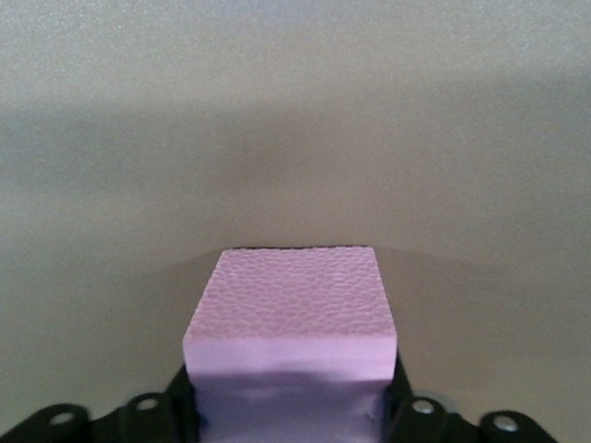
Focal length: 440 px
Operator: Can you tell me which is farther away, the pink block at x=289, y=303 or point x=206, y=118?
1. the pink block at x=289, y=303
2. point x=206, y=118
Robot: 2
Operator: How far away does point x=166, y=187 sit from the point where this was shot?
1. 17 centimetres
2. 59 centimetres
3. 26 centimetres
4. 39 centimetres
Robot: 1
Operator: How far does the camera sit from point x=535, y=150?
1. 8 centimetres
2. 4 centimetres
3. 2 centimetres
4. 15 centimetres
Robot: 4
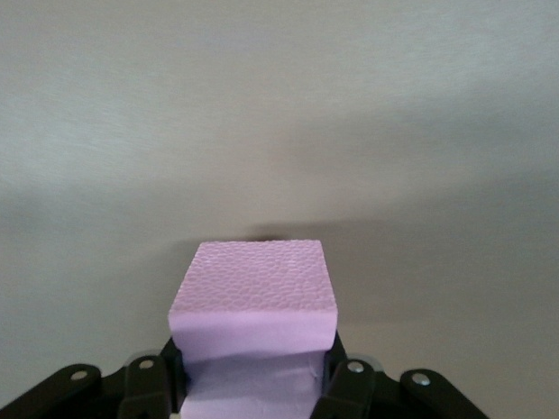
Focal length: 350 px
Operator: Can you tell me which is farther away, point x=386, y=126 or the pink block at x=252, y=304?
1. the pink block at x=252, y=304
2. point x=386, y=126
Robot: 2
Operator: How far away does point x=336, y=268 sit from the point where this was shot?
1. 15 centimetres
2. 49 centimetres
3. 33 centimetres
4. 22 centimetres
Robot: 4
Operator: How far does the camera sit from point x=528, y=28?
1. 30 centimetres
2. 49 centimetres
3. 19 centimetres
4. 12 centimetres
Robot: 3
